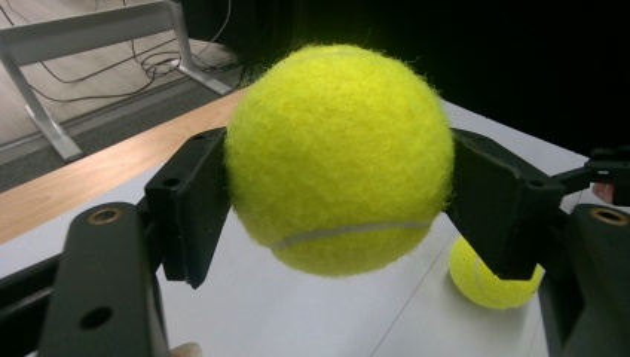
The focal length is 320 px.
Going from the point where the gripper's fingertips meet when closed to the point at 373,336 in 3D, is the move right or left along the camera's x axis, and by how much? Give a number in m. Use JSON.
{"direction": "right", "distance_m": 0.041}

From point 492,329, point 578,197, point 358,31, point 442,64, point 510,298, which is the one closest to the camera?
point 510,298

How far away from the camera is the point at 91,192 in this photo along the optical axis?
0.37 metres

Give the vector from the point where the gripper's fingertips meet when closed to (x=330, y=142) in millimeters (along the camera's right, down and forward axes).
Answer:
(-1, -4, -30)

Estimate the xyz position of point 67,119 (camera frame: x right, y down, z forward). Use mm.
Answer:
(-1212, -289, 1567)

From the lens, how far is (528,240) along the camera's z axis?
77 millimetres

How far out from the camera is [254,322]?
0.25 metres

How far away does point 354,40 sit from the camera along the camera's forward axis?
58.20 inches

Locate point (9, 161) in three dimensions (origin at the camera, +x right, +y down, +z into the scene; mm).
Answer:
(-1263, -72, 1325)

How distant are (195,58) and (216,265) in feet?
7.05

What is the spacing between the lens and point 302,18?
1.47m

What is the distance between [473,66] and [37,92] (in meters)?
2.11

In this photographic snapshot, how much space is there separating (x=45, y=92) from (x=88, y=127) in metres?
0.46

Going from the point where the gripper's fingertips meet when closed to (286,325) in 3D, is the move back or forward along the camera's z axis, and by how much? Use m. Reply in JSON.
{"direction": "forward", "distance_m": 0.144}

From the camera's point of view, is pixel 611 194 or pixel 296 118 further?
pixel 611 194

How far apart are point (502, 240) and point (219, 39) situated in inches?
84.09

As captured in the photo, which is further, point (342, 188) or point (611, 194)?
point (611, 194)

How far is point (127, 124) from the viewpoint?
1.58 m

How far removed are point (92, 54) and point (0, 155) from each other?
105.7 centimetres

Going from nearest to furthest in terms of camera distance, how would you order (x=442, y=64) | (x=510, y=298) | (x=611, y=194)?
(x=510, y=298)
(x=611, y=194)
(x=442, y=64)

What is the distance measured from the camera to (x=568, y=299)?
0.223 ft

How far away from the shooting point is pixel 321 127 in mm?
78

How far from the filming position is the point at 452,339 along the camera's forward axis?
25.4cm

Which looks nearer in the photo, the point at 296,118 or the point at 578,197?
the point at 296,118

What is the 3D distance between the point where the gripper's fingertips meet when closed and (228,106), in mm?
452

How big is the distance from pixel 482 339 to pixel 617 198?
18.7cm

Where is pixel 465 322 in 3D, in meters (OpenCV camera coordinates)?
(0.125, 0.119, 0.265)
